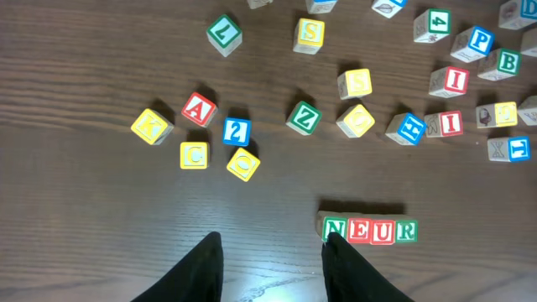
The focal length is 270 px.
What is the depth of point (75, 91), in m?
0.321
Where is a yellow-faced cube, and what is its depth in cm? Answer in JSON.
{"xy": [243, 164], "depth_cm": 31.4}
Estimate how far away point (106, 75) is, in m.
0.324
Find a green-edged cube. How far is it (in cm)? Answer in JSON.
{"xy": [304, 117], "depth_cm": 32.0}
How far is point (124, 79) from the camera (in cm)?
32.6
